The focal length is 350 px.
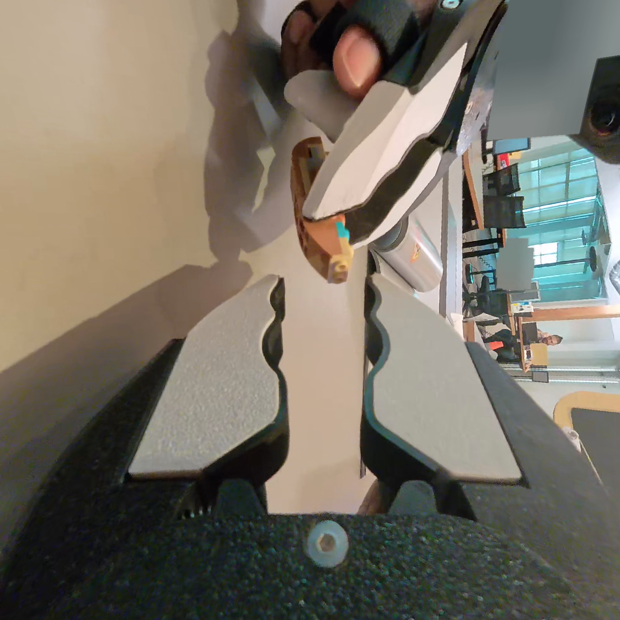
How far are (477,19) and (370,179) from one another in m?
0.074

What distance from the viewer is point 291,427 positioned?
0.197 metres

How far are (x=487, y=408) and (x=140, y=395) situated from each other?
0.250 ft

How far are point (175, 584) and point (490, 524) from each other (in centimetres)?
4.7

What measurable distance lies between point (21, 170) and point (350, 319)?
0.207m

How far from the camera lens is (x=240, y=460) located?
0.221 ft

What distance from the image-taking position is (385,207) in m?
0.159

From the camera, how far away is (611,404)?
49.8 cm

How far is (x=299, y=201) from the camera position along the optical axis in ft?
0.474

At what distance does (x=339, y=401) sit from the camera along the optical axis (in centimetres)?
24.5

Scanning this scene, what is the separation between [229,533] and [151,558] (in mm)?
10

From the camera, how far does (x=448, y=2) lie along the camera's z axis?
4.83 inches

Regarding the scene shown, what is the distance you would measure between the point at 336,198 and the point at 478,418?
88 millimetres

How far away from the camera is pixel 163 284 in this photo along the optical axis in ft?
0.448

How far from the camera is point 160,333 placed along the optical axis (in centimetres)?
13.4

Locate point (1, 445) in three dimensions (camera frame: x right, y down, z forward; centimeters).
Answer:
(-7.9, 3.5, 9.4)

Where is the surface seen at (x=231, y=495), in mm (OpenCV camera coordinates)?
(-13, 31, 59)

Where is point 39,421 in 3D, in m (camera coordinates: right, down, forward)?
(-0.075, 0.031, 0.101)
